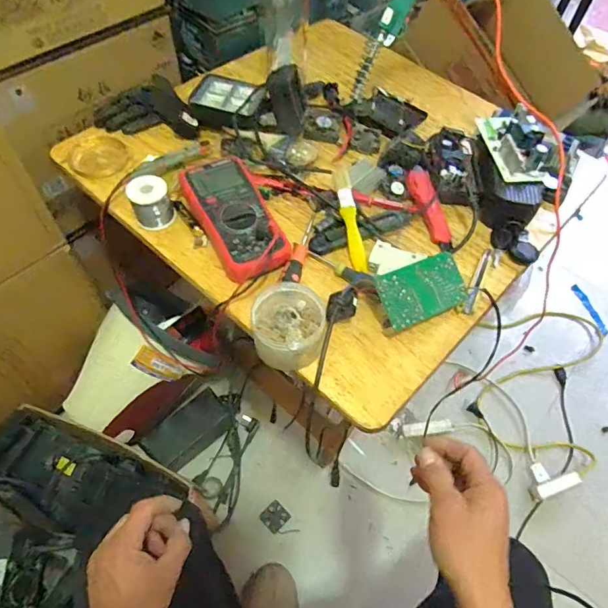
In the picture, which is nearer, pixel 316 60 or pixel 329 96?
pixel 329 96

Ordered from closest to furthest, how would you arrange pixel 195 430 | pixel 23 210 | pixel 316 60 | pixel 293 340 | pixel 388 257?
pixel 293 340 → pixel 388 257 → pixel 23 210 → pixel 316 60 → pixel 195 430

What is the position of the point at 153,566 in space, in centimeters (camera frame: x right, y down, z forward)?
(-14.6, 25.6, 43.5)

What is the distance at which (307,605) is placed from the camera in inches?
34.57

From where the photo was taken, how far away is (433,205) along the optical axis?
66.0 cm

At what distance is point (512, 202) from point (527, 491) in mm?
680

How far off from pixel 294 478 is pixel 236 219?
1.991 ft

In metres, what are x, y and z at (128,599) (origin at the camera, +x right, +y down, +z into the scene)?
(-0.164, 0.277, 0.417)

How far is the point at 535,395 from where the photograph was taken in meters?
1.10

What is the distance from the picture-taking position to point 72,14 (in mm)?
743

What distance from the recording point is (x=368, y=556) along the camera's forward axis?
2.960ft

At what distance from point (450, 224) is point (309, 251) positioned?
219 millimetres

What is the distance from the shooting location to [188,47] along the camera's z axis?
0.92 metres

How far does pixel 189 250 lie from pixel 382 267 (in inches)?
10.39

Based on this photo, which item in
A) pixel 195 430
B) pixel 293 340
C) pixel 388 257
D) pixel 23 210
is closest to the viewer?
pixel 293 340

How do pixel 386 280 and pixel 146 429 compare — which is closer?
pixel 386 280

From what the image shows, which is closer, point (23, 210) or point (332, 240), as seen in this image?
point (332, 240)

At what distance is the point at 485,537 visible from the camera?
14.04 inches

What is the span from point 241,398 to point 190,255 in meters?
0.48

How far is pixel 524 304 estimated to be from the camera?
125.4 centimetres

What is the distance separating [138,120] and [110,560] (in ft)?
2.10

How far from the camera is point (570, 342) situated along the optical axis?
1.18m

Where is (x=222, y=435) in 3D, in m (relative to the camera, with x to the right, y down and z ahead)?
(-0.181, 0.298, 1.014)
